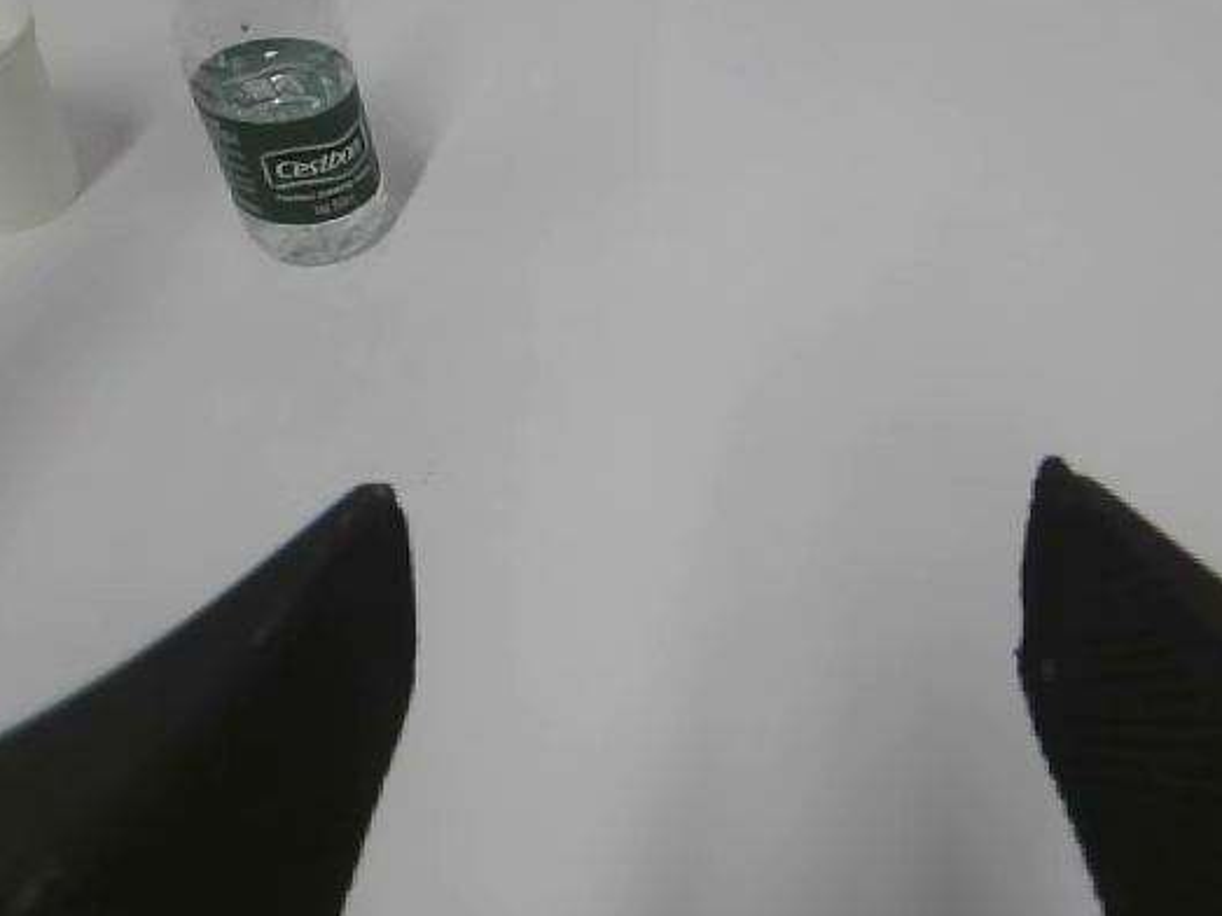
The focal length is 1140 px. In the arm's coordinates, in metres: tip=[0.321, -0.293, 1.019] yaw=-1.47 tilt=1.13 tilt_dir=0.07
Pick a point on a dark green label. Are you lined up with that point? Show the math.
Dark green label: at (307, 162)
Going straight down, the gripper lands: below the picture
Error right in the picture ≈ -0.145 m
Error up in the picture ≈ 0.285 m
Picture right, in the arm's axes = (cos(yaw), sin(yaw)) = (cos(-1.47), sin(-1.47)) = (0.101, -0.995)
Picture up, in the arm's axes = (-sin(yaw), cos(yaw)) = (0.995, 0.101)
Move = error right * picture right + error up * picture up = -0.145 * (0.101, -0.995) + 0.285 * (0.995, 0.101) = (0.269, 0.173) m
New position = tip + move = (0.321, -0.293) + (0.269, 0.173) = (0.590, -0.120) m
Distance to move = sqrt(0.269^2 + 0.173^2) = 0.320 m
Lined up (within 0.02 m)? 0.320 >= 0.02, so no
